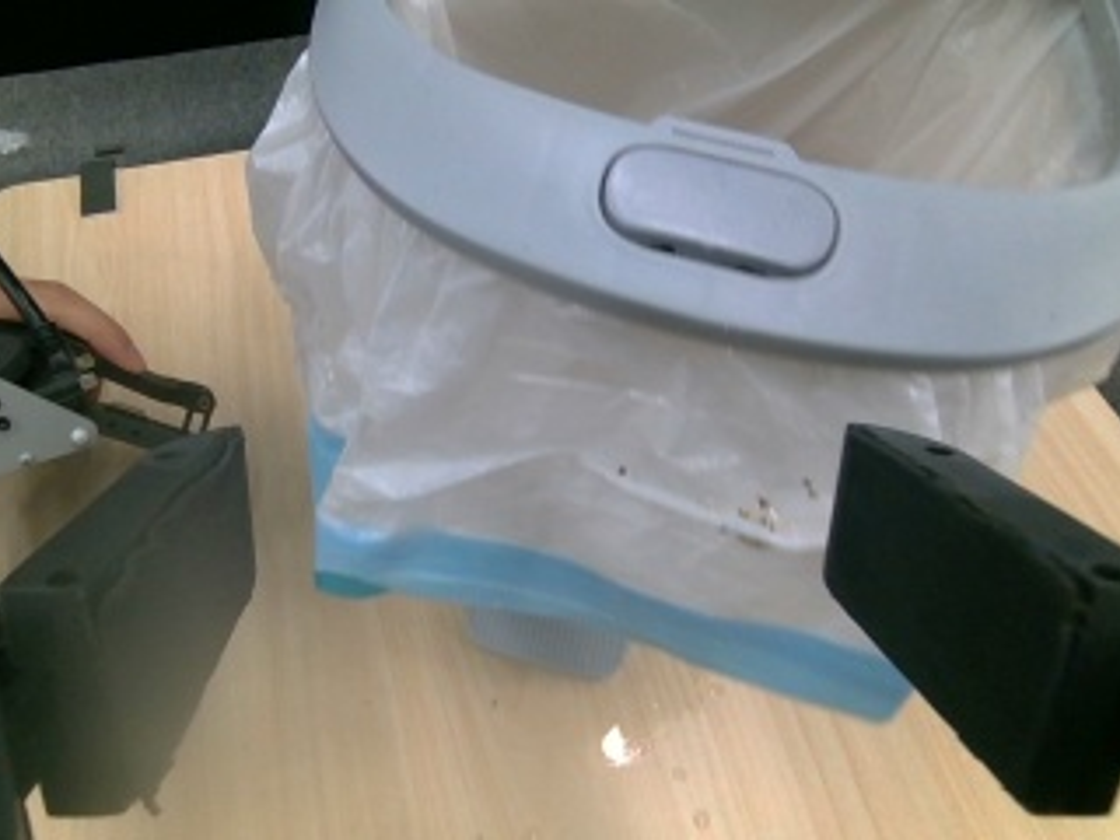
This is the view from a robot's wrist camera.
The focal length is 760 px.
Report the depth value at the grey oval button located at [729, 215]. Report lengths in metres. The grey oval button located at [729, 215] sits about 0.132 m away.
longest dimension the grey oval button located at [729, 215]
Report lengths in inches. Approximately 1.6 in.
